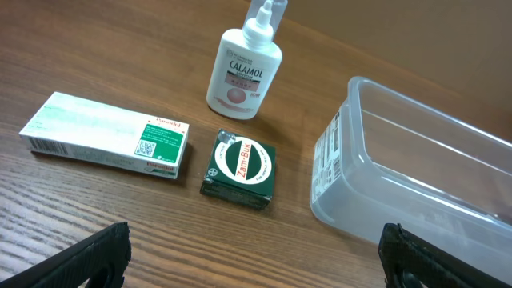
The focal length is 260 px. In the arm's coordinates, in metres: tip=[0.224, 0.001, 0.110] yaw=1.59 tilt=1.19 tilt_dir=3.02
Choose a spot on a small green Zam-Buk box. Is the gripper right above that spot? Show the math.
Small green Zam-Buk box: at (238, 176)
Going straight down, the gripper lands: below the image
Error right in the image ≈ 0.018 m
Error up in the image ≈ 0.092 m
Image right, in the arm's axes = (cos(yaw), sin(yaw)) = (cos(1.59), sin(1.59)) = (-0.019, 1.000)
Image up, in the arm's axes = (-sin(yaw), cos(yaw)) = (-1.000, -0.019)
Move = error right × image right + error up × image up = 0.018 × (-0.019, 1.000) + 0.092 × (-1.000, -0.019) = (-0.092, 0.016) m
Target = tip + move = (0.224, 0.001) + (-0.092, 0.016) = (0.132, 0.017) m
Length of the move = √((-0.092)² + 0.016²) = 0.093 m
Lined up (within 0.02 m)? 0.093 ≥ 0.02, so no
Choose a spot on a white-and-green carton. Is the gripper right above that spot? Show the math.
White-and-green carton: at (82, 129)
Going straight down, the gripper lands: below the image
Error right in the image ≈ -0.114 m
Error up in the image ≈ 0.108 m
Image right, in the arm's axes = (cos(yaw), sin(yaw)) = (cos(1.59), sin(1.59)) = (-0.019, 1.000)
Image up, in the arm's axes = (-sin(yaw), cos(yaw)) = (-1.000, -0.019)
Move = error right × image right + error up × image up = -0.114 × (-0.019, 1.000) + 0.108 × (-1.000, -0.019) = (-0.106, -0.116) m
Target = tip + move = (0.224, 0.001) + (-0.106, -0.116) = (0.118, -0.115) m
Length of the move = √((-0.106)² + (-0.116)²) = 0.157 m
Lined up (within 0.02 m)? 0.157 ≥ 0.02, so no
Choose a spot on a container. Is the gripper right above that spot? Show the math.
Container: at (413, 170)
Going straight down, the gripper lands: below the image
Error right in the image ≈ 0.253 m
Error up in the image ≈ 0.156 m
Image right, in the arm's axes = (cos(yaw), sin(yaw)) = (cos(1.59), sin(1.59)) = (-0.019, 1.000)
Image up, in the arm's axes = (-sin(yaw), cos(yaw)) = (-1.000, -0.019)
Move = error right × image right + error up × image up = 0.253 × (-0.019, 1.000) + 0.156 × (-1.000, -0.019) = (-0.161, 0.250) m
Target = tip + move = (0.224, 0.001) + (-0.161, 0.250) = (0.063, 0.251) m
Length of the move = √((-0.161)² + 0.250²) = 0.297 m
Lined up (within 0.02 m)? 0.297 ≥ 0.02, so no
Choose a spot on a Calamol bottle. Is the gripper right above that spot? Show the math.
Calamol bottle: at (250, 56)
Going straight down, the gripper lands: below the image
Error right in the image ≈ 0.007 m
Error up in the image ≈ 0.185 m
Image right, in the arm's axes = (cos(yaw), sin(yaw)) = (cos(1.59), sin(1.59)) = (-0.019, 1.000)
Image up, in the arm's axes = (-sin(yaw), cos(yaw)) = (-1.000, -0.019)
Move = error right × image right + error up × image up = 0.007 × (-0.019, 1.000) + 0.185 × (-1.000, -0.019) = (-0.185, 0.003) m
Target = tip + move = (0.224, 0.001) + (-0.185, 0.003) = (0.039, 0.004) m
Length of the move = √((-0.185)² + 0.003²) = 0.185 m
Lined up (within 0.02 m)? 0.185 ≥ 0.02, so no
